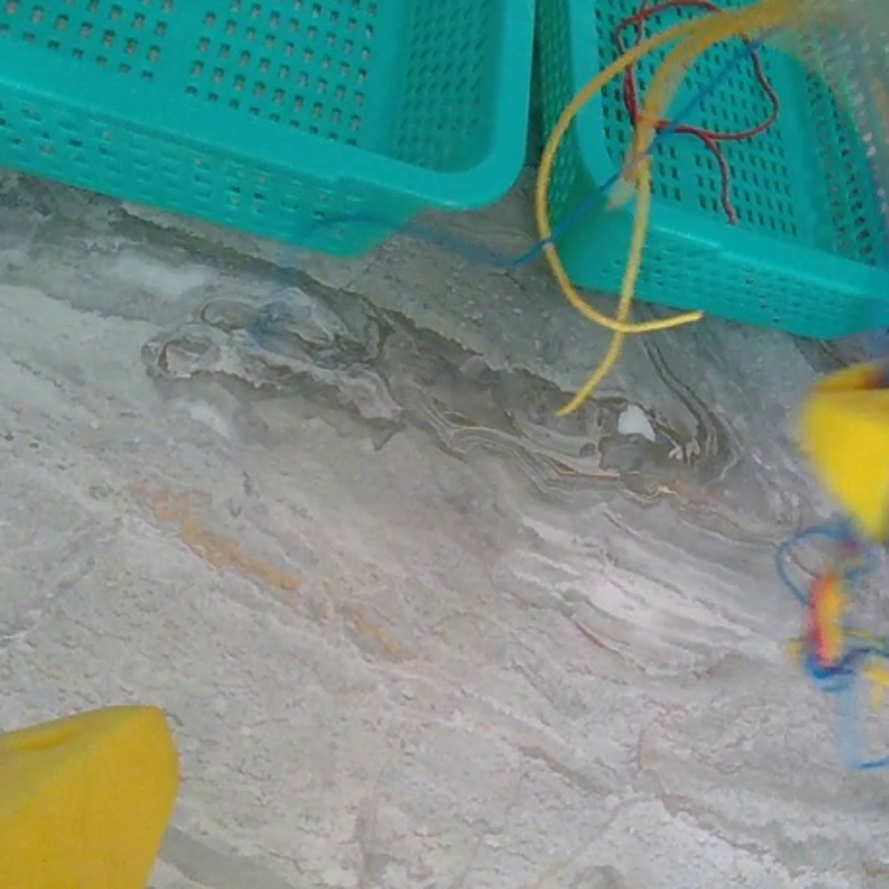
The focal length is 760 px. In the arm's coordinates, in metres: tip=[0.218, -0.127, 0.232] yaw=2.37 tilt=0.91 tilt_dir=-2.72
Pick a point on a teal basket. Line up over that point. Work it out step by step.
Teal basket: at (140, 107)
Going straight down, the gripper lands at: (292, 758)
Offset right in the image ≈ -0.079 m
Offset up in the image ≈ 0.174 m
Image right, in the arm's axes = (cos(yaw), sin(yaw)) = (cos(2.37), sin(2.37)) = (-0.717, 0.697)
Image up, in the arm's axes = (-sin(yaw), cos(yaw)) = (-0.697, -0.717)
Move = offset right × image right + offset up × image up = -0.079 × (-0.717, 0.697) + 0.174 × (-0.697, -0.717) = (-0.065, -0.180) m
Goal = tip + move = (0.218, -0.127) + (-0.065, -0.180) = (0.153, -0.307) m
Length of the move = √((-0.065)² + (-0.180)²) = 0.191 m
Lined up already (within 0.02 m)? 0.191 ≥ 0.02, so no
